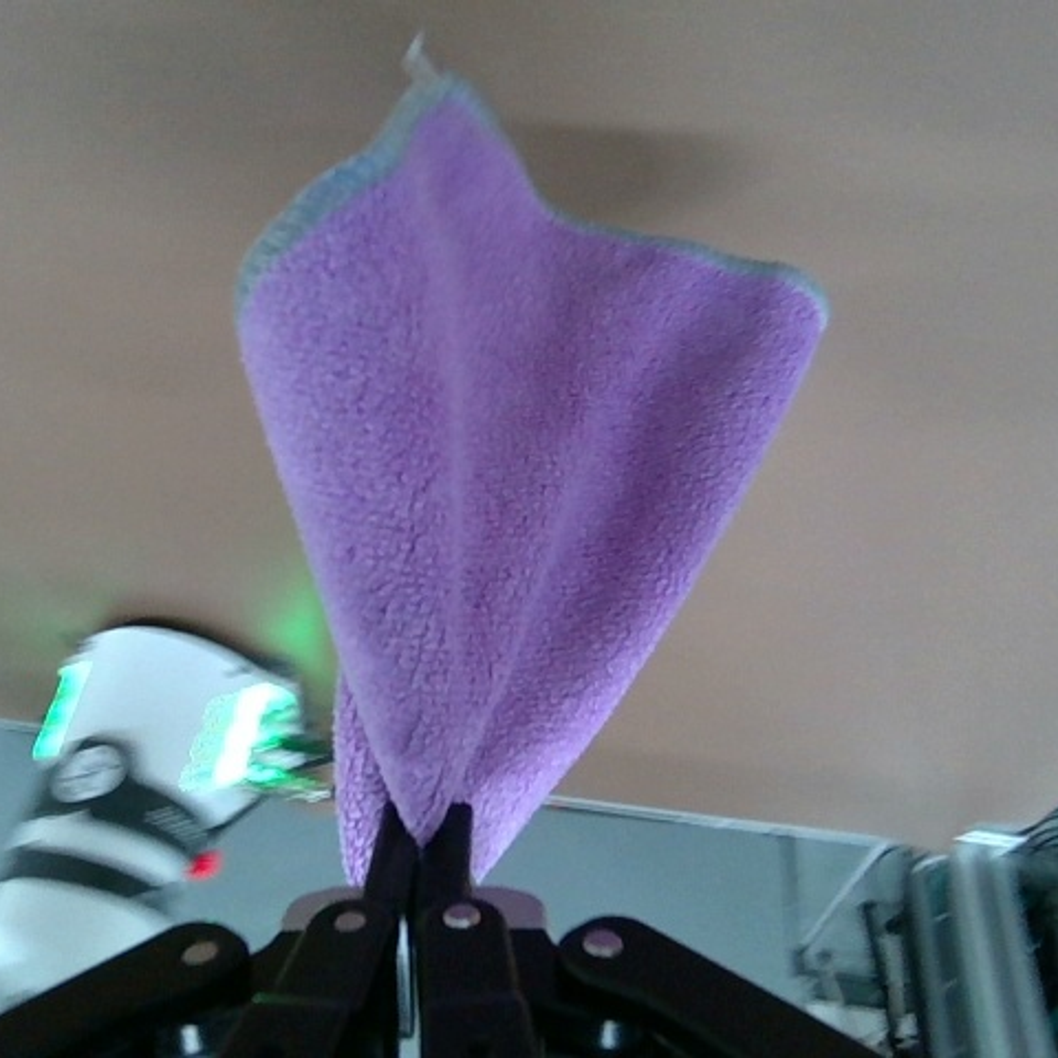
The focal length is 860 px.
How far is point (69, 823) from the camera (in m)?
0.546
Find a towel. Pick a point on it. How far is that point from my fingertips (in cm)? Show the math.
Where the fingertips would meet: pixel (429, 843), depth ≈ 16.4 cm
Towel: pixel (521, 402), depth ≈ 21.1 cm
Forward = object depth - fingertip depth = 21.1 - 16.4 = 4.7 cm
Right of the fingertips ≈ 2.0 cm
Down from the fingertips ≈ -9.2 cm
Straight-line distance = sqrt(forward^2 + right^2 + down^2) = sqrt(4.7^2 + 2.0^2 + (-9.2)^2) = 10.5 cm
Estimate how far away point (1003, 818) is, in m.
0.664
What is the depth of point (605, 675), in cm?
18.8
